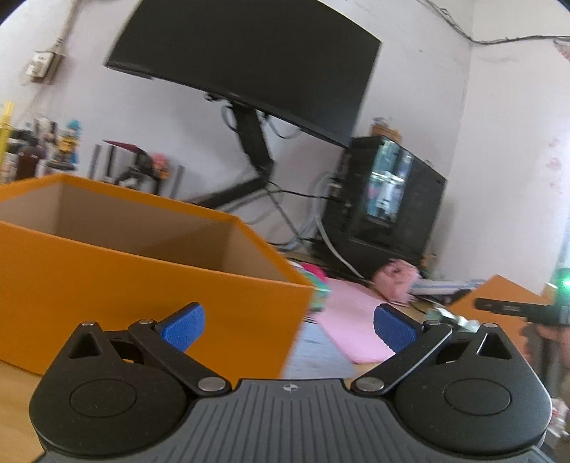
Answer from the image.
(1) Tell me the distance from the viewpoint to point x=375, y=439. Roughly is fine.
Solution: About 4 cm.
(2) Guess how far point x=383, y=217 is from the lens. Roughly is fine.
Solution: It's about 79 cm away.
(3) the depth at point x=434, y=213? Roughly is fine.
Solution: Estimated at 85 cm.
